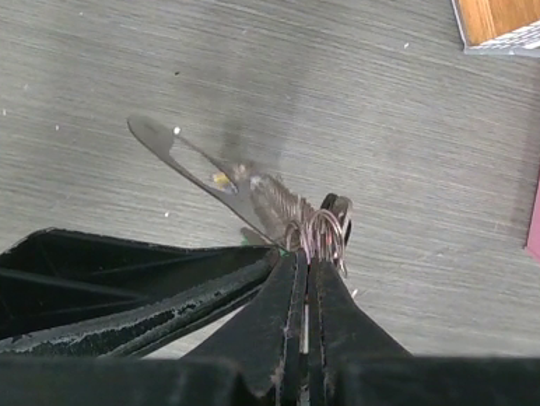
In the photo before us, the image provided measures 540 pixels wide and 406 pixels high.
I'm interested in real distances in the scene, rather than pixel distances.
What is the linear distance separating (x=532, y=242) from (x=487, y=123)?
0.104 metres

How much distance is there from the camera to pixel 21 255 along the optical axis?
6.74 inches

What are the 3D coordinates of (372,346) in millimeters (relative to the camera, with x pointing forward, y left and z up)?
(86, -16, -23)

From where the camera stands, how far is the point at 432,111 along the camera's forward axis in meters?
0.396

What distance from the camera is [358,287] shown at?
435 mm

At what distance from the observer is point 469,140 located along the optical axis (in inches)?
15.88

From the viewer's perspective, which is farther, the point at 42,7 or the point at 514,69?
the point at 514,69

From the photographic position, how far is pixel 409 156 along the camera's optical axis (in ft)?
1.328

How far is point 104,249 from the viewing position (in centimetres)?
17.6

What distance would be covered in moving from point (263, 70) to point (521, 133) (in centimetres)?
20.1

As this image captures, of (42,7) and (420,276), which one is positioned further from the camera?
(420,276)

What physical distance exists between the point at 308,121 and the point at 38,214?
205 millimetres

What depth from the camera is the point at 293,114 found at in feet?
1.286

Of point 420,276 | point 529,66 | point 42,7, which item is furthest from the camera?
point 420,276

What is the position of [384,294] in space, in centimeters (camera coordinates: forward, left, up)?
(43.8, -9.3, -7.4)

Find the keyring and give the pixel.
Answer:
[326,231]

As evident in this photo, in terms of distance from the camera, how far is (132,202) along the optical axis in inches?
15.99

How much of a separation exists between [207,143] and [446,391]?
14.61 inches
